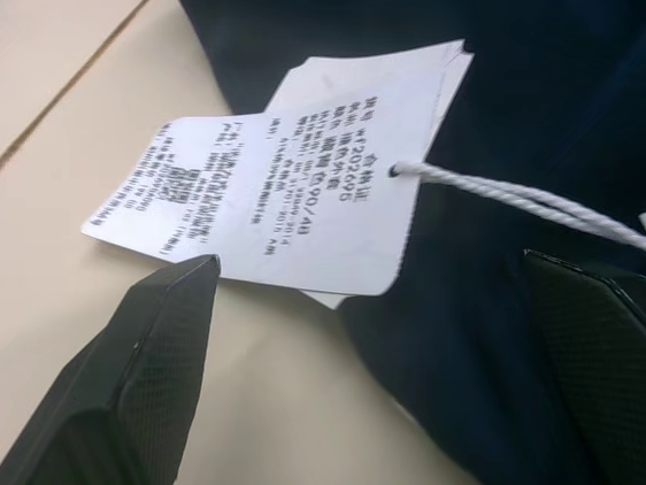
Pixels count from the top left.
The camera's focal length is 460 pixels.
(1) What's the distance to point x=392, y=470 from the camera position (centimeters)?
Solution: 9.6cm
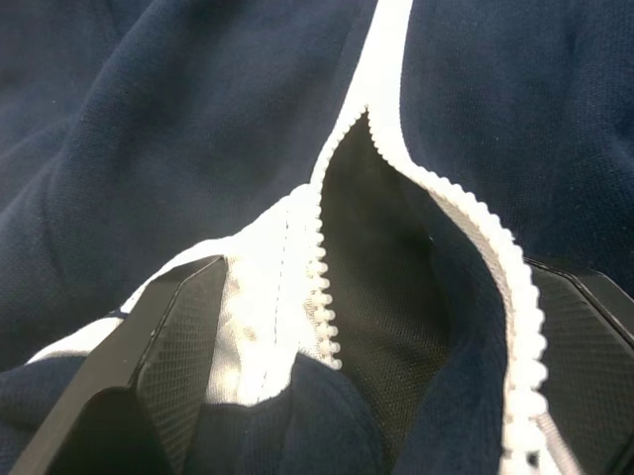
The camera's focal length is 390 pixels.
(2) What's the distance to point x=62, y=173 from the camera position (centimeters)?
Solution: 10.8cm
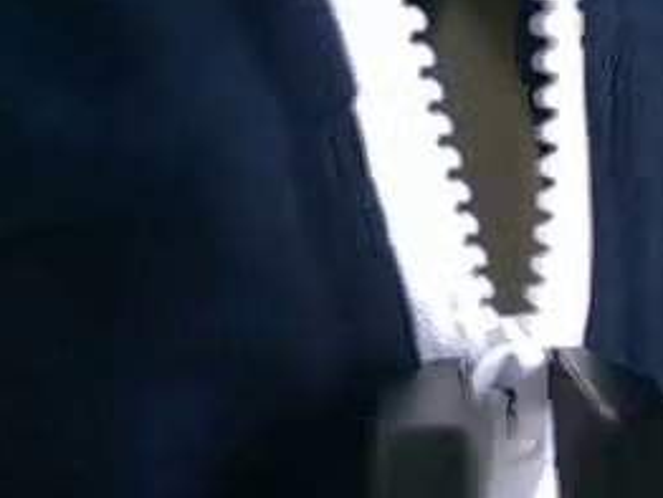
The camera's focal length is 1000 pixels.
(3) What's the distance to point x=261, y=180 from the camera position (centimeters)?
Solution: 8.4cm
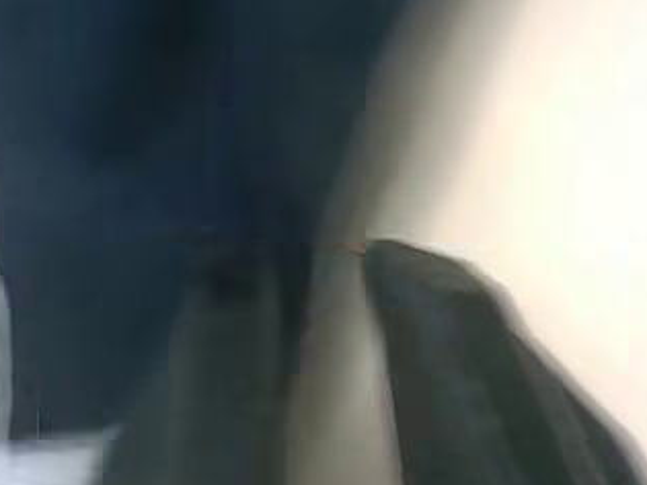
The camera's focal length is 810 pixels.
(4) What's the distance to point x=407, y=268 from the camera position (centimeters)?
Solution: 8.6cm
